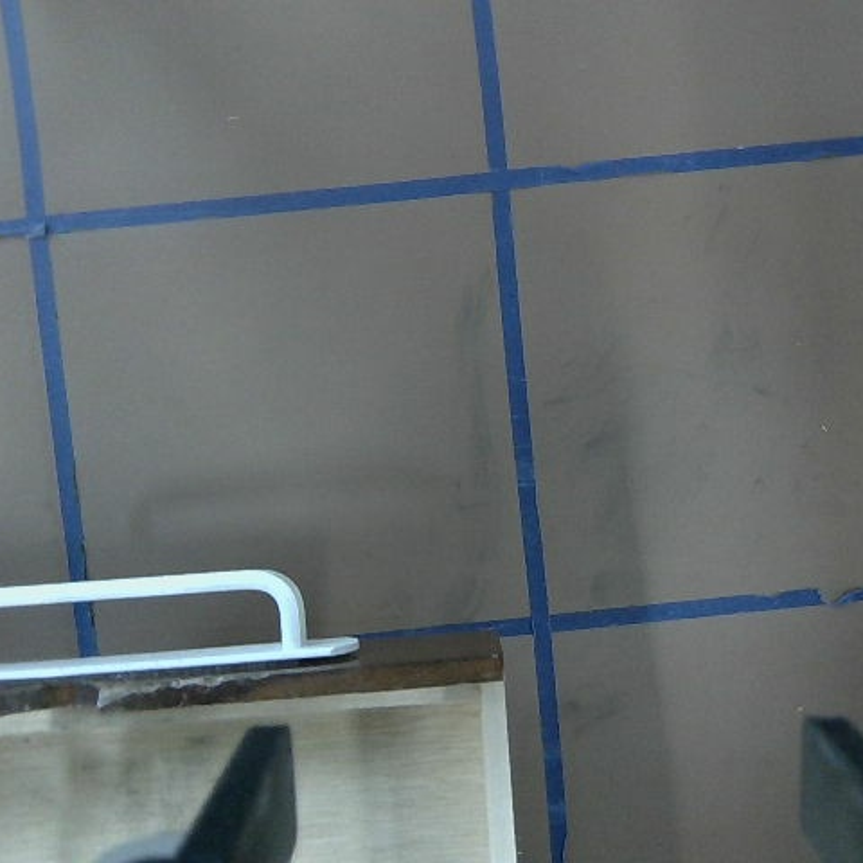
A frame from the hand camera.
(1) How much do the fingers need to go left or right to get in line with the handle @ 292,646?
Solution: left by 0.084 meters
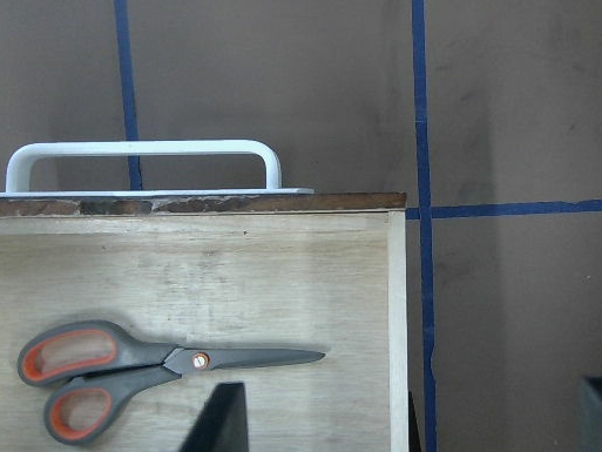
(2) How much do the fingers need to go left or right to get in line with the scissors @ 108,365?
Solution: left by 0.182 meters
